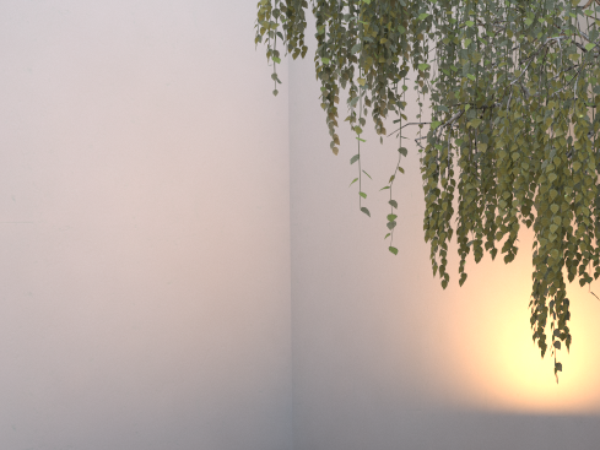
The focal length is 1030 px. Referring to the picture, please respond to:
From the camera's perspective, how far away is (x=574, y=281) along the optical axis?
4068 mm

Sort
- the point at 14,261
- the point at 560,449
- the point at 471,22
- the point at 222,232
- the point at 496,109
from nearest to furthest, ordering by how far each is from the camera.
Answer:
the point at 471,22, the point at 496,109, the point at 560,449, the point at 14,261, the point at 222,232

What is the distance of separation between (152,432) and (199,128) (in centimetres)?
136

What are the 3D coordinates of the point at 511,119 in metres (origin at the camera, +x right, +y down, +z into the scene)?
(0.47, -0.25, 2.39)

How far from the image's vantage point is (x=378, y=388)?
4.89m

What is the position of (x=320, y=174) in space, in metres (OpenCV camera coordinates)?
(0.10, -0.24, 5.21)

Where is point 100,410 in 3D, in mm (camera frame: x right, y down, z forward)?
(-760, 761, 4687)

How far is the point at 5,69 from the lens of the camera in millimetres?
4514

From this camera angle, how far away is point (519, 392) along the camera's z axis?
427 cm

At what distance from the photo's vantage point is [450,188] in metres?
2.83

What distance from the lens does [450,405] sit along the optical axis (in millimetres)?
4553

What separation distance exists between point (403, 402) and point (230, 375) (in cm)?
83

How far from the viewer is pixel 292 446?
5.31m

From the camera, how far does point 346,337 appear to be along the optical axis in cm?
505

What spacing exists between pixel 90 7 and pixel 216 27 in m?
0.61

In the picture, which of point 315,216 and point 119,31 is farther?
point 315,216

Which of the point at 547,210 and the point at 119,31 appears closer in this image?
the point at 547,210

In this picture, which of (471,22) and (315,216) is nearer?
(471,22)

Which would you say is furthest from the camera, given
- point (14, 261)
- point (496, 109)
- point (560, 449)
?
point (14, 261)

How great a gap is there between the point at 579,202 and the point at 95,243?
2.84m

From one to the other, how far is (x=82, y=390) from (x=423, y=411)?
1.38 meters

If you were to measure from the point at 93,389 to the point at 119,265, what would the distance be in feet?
1.69

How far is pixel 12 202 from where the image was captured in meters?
4.50
